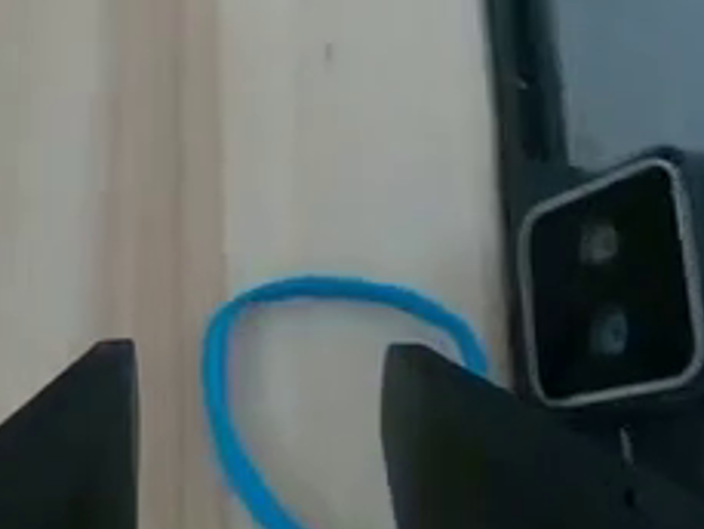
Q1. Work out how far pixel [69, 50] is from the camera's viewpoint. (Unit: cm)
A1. 20.1 cm.

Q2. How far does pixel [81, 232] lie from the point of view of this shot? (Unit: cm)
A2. 19.1 cm.

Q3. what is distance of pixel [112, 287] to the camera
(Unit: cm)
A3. 19.1 cm.

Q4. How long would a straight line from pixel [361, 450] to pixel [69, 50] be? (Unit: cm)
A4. 10.2 cm.

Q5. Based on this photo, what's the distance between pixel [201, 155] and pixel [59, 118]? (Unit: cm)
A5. 3.1 cm.

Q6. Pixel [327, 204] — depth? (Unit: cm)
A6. 21.8 cm.

